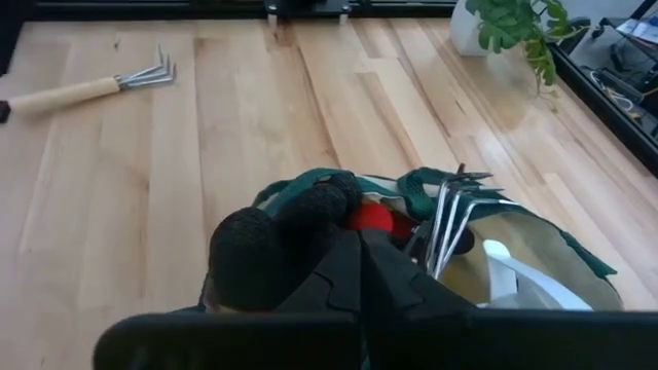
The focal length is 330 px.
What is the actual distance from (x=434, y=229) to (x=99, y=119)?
1.130 feet

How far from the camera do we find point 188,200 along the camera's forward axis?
0.300m

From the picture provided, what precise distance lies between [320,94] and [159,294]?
0.902ft

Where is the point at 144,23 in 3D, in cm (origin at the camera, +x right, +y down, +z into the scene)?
(-23.9, -21.7, 43.6)

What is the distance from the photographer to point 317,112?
387 mm

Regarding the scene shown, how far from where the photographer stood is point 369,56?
1.523 ft

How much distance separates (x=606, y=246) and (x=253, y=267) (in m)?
0.387

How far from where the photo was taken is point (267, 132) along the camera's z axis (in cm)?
35.9

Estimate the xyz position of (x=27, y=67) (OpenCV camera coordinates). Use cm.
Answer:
(-32.8, -13.2, 36.5)

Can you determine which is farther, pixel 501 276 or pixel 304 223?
pixel 501 276

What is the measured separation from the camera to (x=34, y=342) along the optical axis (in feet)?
0.737

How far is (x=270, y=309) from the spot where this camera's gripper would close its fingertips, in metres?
0.037

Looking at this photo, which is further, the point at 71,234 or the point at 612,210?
the point at 612,210

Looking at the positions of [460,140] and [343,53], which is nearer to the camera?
[460,140]

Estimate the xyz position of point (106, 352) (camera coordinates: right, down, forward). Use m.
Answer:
(-0.024, 0.018, 0.036)

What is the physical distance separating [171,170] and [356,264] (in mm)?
285

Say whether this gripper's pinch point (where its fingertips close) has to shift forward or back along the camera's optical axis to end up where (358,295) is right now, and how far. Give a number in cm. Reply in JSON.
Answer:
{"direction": "back", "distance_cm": 4.4}

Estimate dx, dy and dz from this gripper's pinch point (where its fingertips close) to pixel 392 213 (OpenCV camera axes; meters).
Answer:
(0.024, -0.005, 0.065)

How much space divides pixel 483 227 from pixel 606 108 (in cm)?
42.5

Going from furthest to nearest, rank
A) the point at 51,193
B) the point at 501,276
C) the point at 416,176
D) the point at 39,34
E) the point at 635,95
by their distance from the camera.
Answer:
1. the point at 635,95
2. the point at 39,34
3. the point at 51,193
4. the point at 416,176
5. the point at 501,276

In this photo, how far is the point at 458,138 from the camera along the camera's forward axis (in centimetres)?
39.6

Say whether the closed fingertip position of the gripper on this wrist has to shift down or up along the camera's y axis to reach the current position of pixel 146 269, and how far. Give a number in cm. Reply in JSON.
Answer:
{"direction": "down", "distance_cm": 4.6}

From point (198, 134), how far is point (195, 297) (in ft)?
0.556

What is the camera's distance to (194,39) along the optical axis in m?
0.432

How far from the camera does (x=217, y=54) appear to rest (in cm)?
42.0

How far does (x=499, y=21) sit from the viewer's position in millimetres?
398

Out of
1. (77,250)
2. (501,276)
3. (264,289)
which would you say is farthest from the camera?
(77,250)
